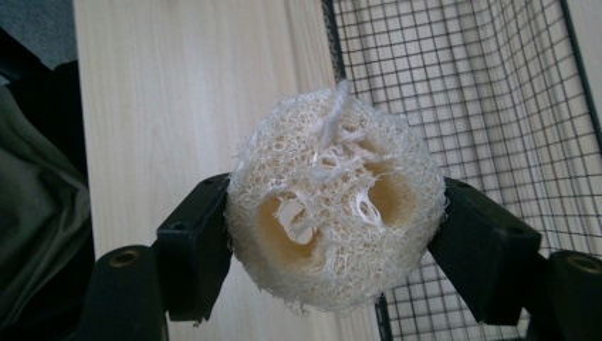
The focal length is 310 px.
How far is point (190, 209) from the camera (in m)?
0.074
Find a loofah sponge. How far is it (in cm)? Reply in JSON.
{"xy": [335, 209], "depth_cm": 7.2}
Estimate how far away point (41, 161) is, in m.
0.394
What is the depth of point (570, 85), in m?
0.261
